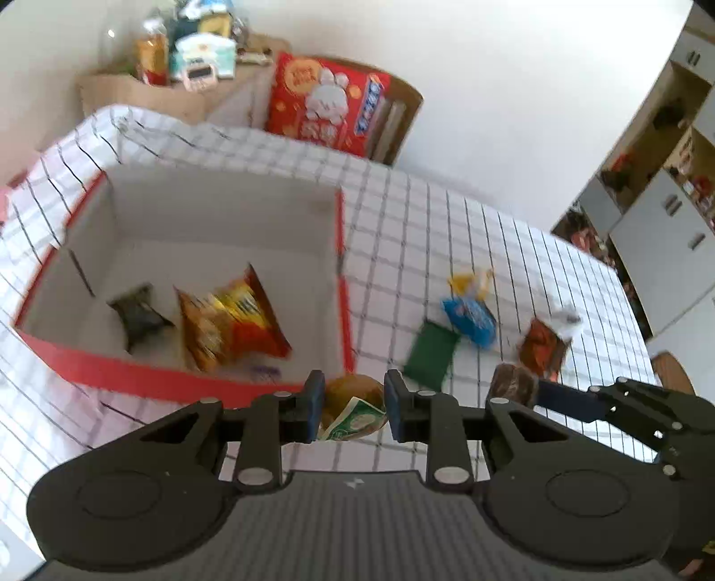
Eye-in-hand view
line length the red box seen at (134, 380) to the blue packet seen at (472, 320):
0.343 metres.
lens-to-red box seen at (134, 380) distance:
0.212 metres.
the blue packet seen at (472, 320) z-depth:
0.366 metres.
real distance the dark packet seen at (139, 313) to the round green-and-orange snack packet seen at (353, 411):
0.255 metres.
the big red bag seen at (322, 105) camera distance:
0.880 metres.
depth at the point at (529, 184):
1.167 metres.
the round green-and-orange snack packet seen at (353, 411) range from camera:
0.123 metres.
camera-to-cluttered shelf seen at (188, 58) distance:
0.536 metres.
